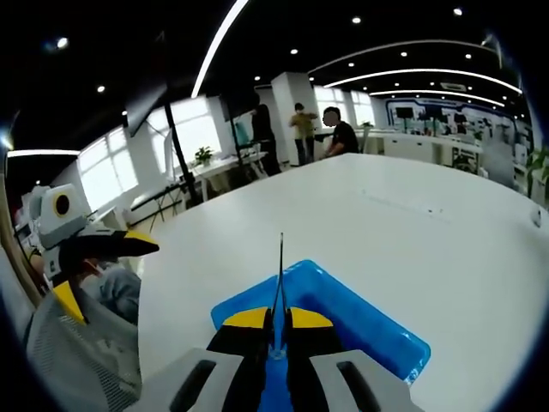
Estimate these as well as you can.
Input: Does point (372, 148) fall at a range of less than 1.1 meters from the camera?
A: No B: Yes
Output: A
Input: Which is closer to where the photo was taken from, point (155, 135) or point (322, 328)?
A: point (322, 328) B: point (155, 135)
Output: A
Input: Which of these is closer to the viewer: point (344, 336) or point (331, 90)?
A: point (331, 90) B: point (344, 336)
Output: B
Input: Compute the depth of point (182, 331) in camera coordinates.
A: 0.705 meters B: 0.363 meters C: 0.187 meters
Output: C
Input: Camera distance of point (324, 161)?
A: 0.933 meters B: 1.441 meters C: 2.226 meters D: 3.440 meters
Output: A
